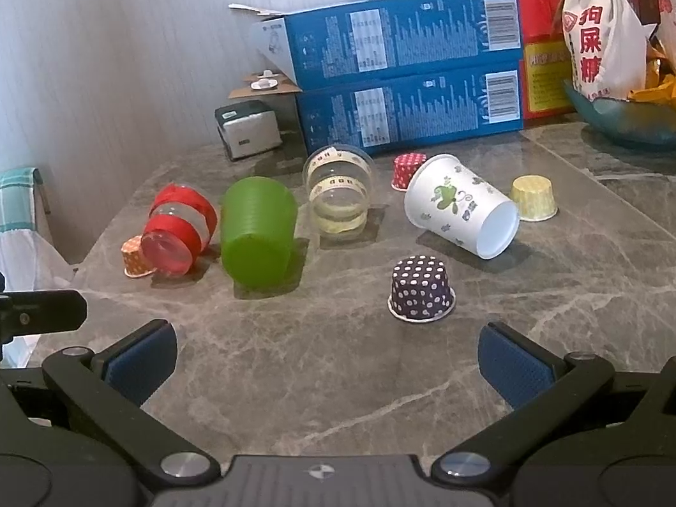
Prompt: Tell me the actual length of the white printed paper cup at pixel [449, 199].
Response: Around 9.3 cm

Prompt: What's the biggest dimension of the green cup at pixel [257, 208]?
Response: Around 9.8 cm

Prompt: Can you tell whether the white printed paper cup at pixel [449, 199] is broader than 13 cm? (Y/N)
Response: N

